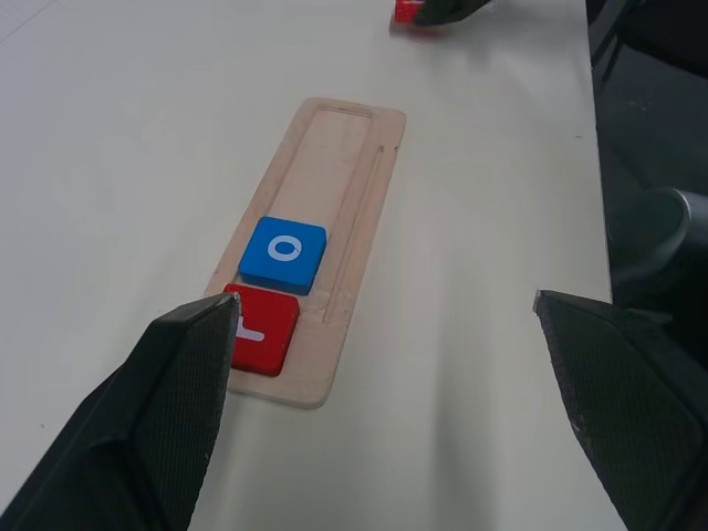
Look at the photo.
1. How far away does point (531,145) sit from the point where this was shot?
Around 24.4 centimetres.
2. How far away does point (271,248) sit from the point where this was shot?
Around 18.4 centimetres.
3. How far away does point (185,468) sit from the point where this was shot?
Around 7.1 centimetres.
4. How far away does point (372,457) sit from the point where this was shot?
Around 15.0 centimetres.
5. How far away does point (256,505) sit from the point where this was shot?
Around 13.9 centimetres.
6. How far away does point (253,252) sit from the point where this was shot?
Around 18.2 centimetres.
